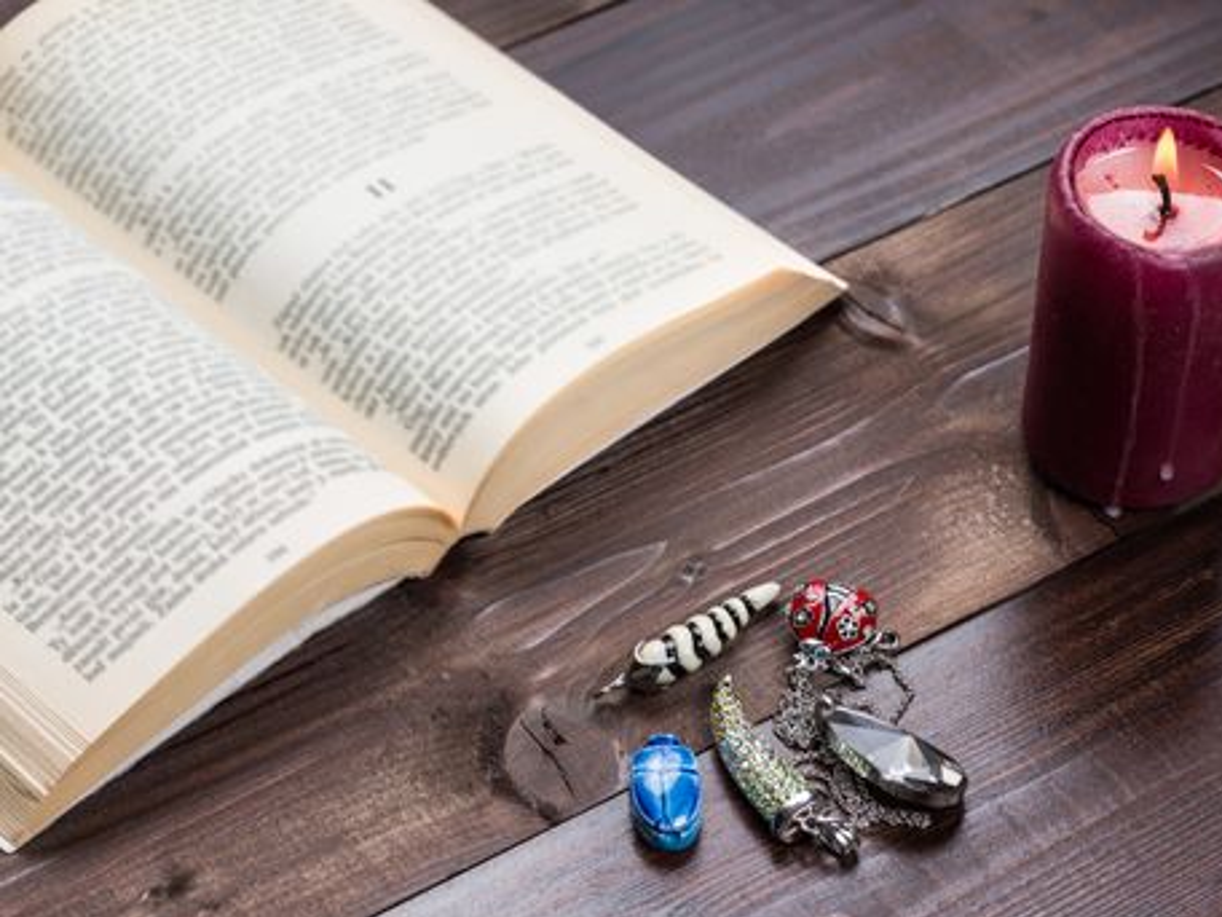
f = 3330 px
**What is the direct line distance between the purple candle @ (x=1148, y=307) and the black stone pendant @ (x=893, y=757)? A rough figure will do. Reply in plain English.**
The segment joining the purple candle @ (x=1148, y=307) and the black stone pendant @ (x=893, y=757) has a length of 127mm.

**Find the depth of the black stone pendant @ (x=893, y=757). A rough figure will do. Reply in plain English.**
Seen from the camera, the black stone pendant @ (x=893, y=757) lies at a depth of 822mm.

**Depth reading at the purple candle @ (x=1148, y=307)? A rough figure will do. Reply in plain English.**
In camera coordinates, the purple candle @ (x=1148, y=307) has a depth of 821mm.

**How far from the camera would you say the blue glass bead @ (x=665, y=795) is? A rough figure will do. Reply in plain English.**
The blue glass bead @ (x=665, y=795) has a depth from the camera of 814mm.

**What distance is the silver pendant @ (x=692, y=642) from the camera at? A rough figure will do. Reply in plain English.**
The z-distance from the camera to the silver pendant @ (x=692, y=642) is 853mm.

